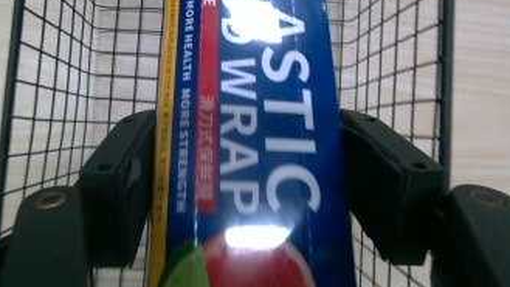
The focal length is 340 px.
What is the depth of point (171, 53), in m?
0.083
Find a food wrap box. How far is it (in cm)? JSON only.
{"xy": [251, 222], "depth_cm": 6.8}
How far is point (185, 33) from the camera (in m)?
0.083
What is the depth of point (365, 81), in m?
0.191
